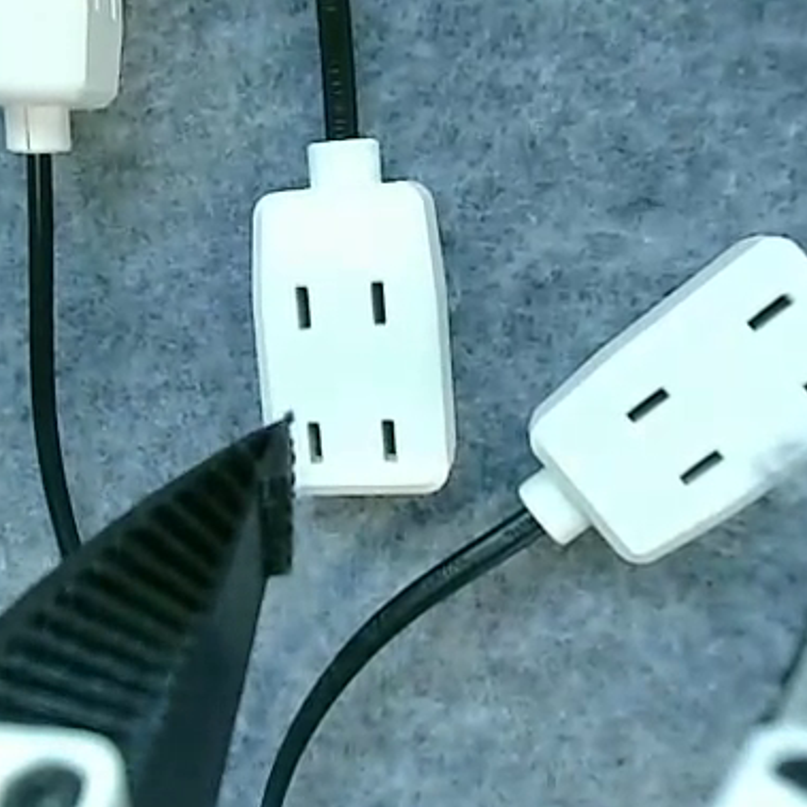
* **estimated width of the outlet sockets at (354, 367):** 0.033 m
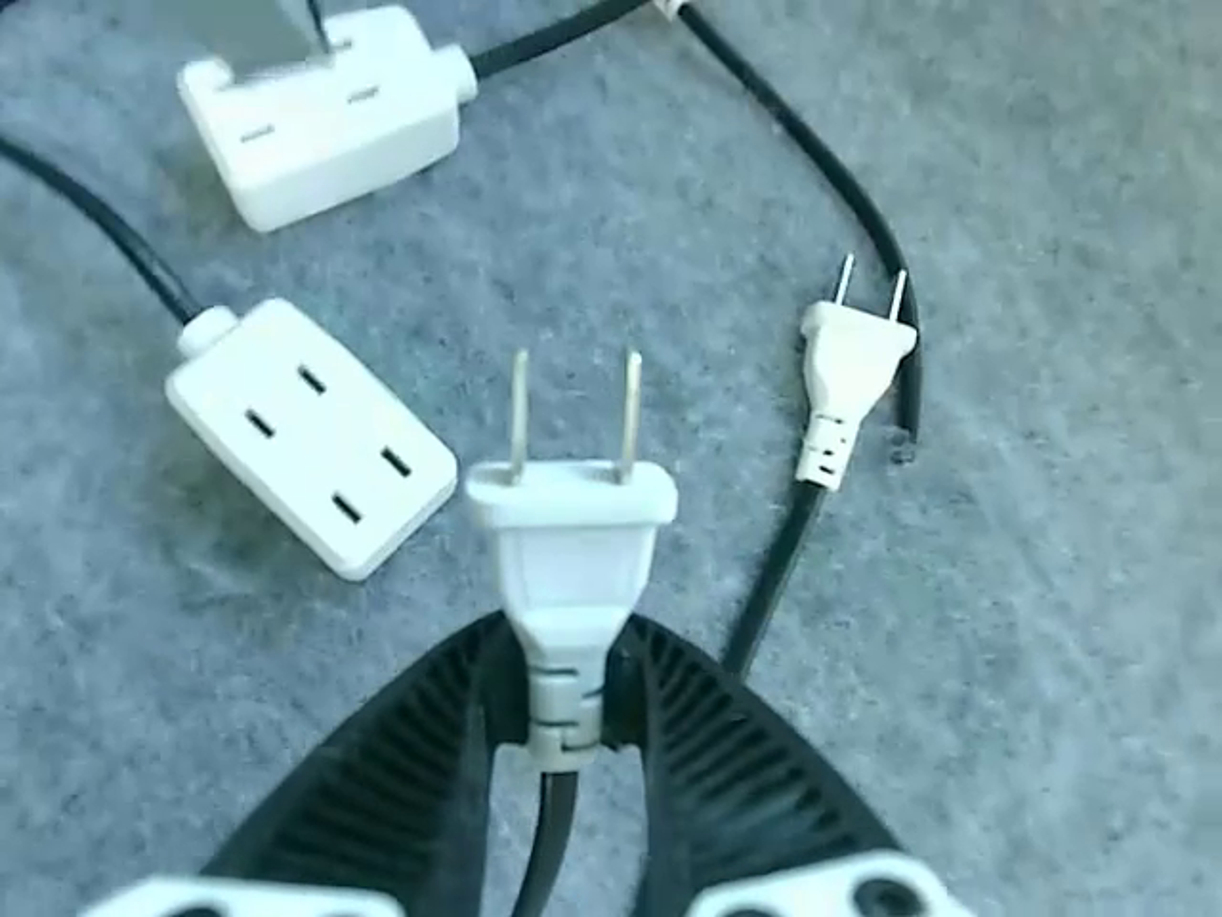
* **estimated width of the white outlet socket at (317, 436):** 0.030 m
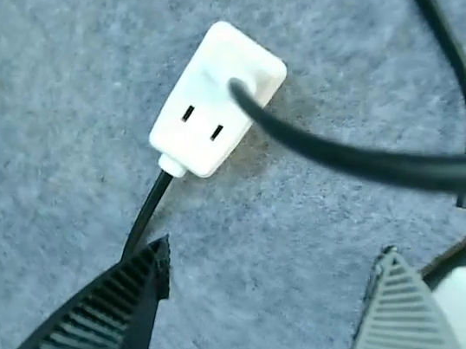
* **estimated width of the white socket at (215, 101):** 0.032 m
